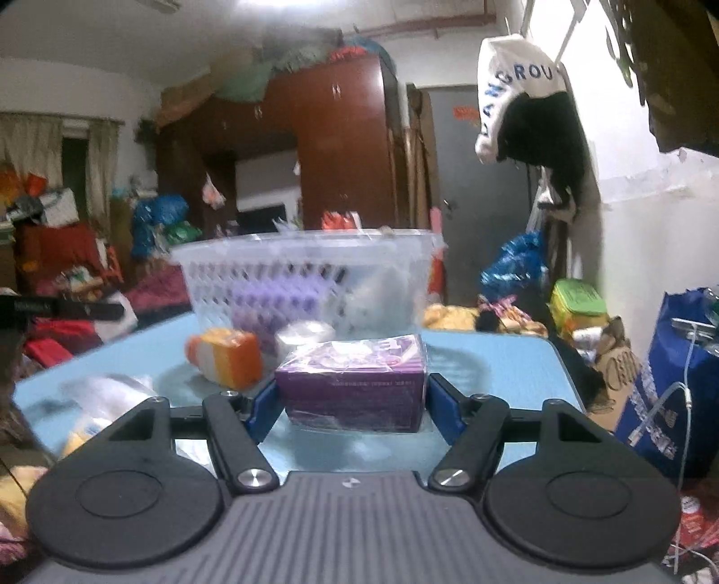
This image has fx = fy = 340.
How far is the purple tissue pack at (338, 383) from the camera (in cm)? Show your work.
True size ≈ 5.9 cm
Opposite edges: (277, 383), (425, 383)
Size in the image = 425 − 277 = 148 px
Distance from the camera = focal length × true size / size in the image = 340 × 5.9 / 148 = 13.6 cm
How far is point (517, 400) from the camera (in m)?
0.25
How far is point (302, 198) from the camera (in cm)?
268.3
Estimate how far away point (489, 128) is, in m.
1.07
